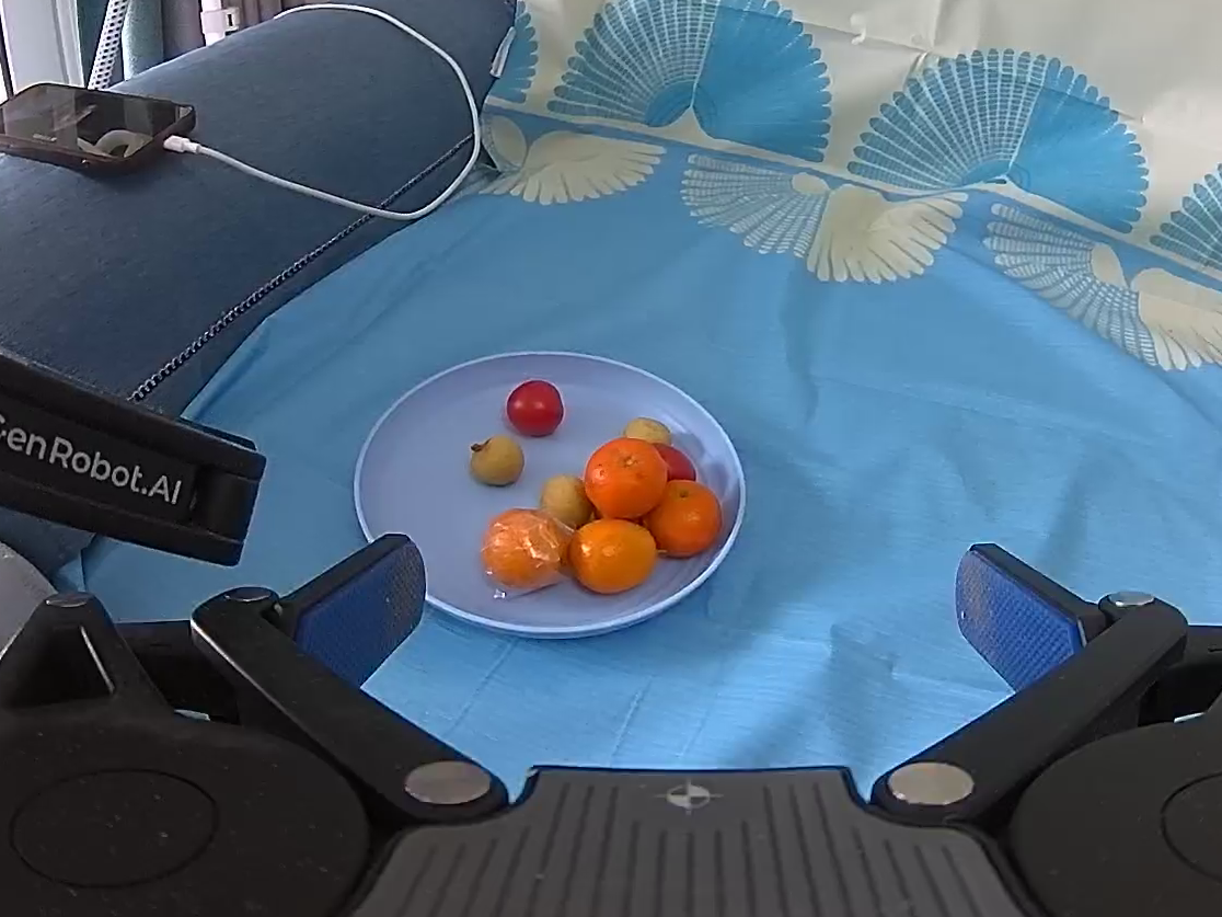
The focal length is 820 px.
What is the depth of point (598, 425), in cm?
45.9
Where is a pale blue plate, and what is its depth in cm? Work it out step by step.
Location: (411, 477)
Opposite edges: (355, 494), (744, 494)
Size in the image = 744 - 355 = 389 px
Actual size ≈ 19.3 cm
Distance from the camera = focal length · actual size / size in the image = 820 · 19.3 / 389 = 40.7 cm
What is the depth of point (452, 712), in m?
0.309
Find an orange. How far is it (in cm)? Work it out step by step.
Location: (611, 556)
Opposite edges: (568, 556), (656, 556)
Size in the image = 656 - 568 = 88 px
Actual size ≈ 4.0 cm
Distance from the camera = focal length · actual size / size in the image = 820 · 4.0 / 88 = 37.3 cm
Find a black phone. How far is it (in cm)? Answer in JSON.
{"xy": [70, 125], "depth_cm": 37.1}
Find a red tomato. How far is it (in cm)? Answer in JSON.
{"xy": [532, 407], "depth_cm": 44.4}
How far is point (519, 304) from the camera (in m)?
0.555
